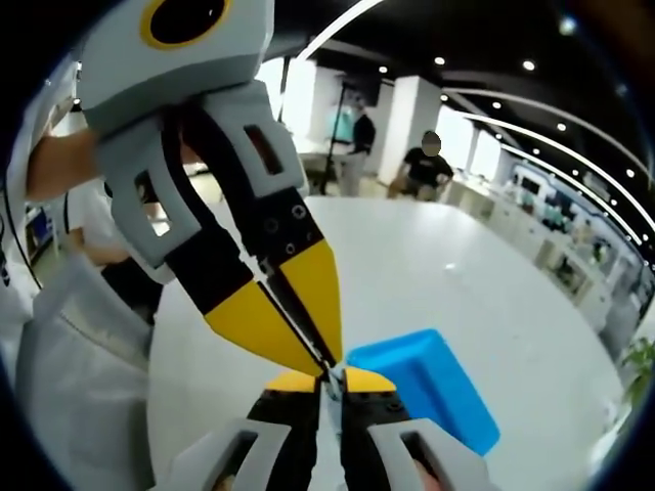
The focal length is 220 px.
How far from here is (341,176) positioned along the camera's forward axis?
2105 mm

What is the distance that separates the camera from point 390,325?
31.3cm

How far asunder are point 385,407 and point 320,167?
221.2 cm

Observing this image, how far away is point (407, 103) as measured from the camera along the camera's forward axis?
258.5 centimetres

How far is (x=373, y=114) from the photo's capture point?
311.1 cm

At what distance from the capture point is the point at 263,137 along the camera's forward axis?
0.075 meters

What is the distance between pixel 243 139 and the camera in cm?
6.9

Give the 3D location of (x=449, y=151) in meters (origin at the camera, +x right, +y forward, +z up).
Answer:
(2.478, 3.599, 2.229)

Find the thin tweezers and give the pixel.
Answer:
[299, 327]

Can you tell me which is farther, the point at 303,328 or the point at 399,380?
the point at 399,380

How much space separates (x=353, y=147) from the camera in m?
1.963

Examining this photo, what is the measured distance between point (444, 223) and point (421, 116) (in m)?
2.992

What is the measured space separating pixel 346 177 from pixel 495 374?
213.8cm

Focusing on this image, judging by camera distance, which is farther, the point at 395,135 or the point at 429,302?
the point at 395,135

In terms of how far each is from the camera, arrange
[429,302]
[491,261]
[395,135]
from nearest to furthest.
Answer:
1. [429,302]
2. [491,261]
3. [395,135]

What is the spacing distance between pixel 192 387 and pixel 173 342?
0.247 feet

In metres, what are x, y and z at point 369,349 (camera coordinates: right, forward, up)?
(0.042, 0.213, -0.096)

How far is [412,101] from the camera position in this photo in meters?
2.480
